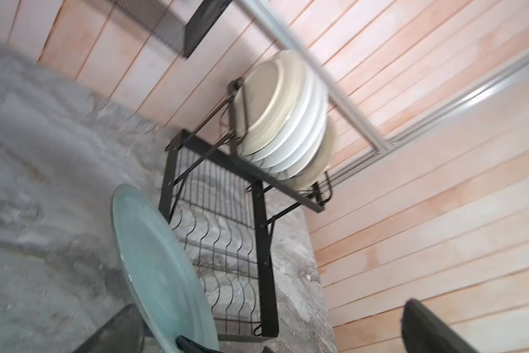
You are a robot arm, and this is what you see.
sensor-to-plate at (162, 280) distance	28.7 cm
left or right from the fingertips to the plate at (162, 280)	left
